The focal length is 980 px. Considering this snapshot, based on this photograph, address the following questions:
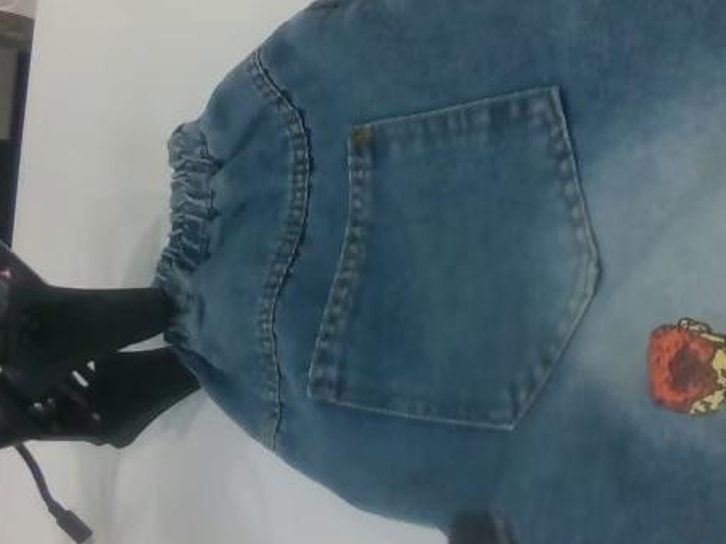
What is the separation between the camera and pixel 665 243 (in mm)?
270

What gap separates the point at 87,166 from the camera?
63.3 cm

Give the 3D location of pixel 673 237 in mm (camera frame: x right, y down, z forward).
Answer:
(86, -10, 269)

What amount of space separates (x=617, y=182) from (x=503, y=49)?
0.066 meters

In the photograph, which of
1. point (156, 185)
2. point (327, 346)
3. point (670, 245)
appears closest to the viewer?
point (670, 245)

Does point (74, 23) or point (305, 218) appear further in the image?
point (74, 23)

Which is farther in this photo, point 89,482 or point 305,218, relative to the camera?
point 89,482

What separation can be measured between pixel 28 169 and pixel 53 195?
2.12 inches

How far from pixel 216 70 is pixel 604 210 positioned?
11.10 inches

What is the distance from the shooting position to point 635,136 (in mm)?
280

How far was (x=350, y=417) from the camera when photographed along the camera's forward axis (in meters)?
0.361

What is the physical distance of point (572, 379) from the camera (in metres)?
0.294

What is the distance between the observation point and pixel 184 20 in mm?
541

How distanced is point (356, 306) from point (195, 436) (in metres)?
0.193

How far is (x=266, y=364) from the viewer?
400mm

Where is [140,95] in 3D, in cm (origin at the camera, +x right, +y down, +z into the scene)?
(-12.8, -10.2, 57.8)

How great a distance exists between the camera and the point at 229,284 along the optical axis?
0.423 metres

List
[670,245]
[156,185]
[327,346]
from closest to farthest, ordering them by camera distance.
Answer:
[670,245]
[327,346]
[156,185]

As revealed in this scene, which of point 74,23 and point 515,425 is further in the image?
point 74,23

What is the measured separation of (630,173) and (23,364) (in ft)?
0.860

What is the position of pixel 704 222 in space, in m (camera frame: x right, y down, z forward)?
(0.091, -0.013, 0.262)

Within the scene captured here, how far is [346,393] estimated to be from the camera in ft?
1.188

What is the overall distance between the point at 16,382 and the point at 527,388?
223 millimetres
